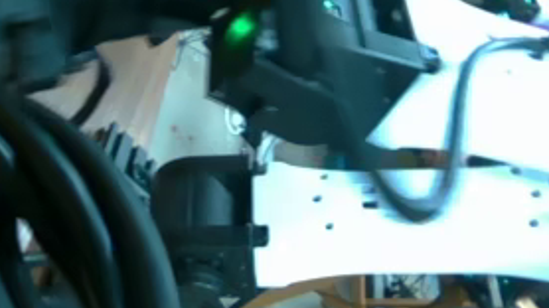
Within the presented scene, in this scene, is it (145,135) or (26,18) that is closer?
(26,18)

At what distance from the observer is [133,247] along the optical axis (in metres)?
0.08

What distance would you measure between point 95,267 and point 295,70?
0.16m

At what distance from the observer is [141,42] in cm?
65.9

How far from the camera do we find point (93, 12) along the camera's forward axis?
0.18 metres

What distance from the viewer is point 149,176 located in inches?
21.71

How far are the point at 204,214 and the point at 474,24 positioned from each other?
178mm

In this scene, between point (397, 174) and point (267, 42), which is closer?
point (267, 42)

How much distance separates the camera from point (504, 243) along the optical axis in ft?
1.23

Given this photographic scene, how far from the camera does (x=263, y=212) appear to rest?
377mm

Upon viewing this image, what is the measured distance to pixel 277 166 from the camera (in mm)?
389

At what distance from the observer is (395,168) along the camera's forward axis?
0.38m

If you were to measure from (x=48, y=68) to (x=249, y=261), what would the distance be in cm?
24.1

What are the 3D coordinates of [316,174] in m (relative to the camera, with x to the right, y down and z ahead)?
(0.023, 0.011, 0.385)

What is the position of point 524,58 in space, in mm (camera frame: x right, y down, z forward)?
(105, -42, 290)

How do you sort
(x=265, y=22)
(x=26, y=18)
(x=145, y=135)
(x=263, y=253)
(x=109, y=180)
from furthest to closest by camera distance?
(x=145, y=135) → (x=263, y=253) → (x=265, y=22) → (x=26, y=18) → (x=109, y=180)

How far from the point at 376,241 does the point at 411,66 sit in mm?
143
